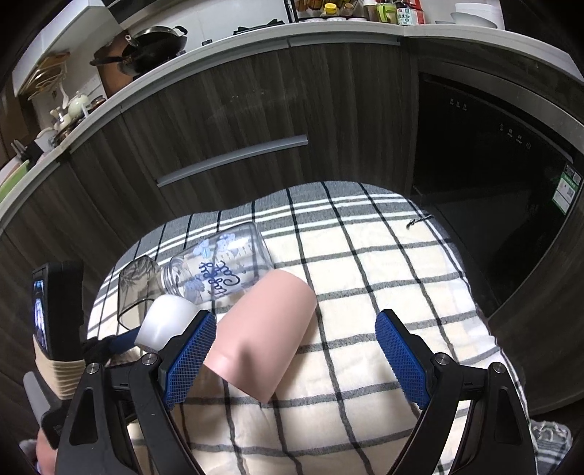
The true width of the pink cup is 2.5 in.
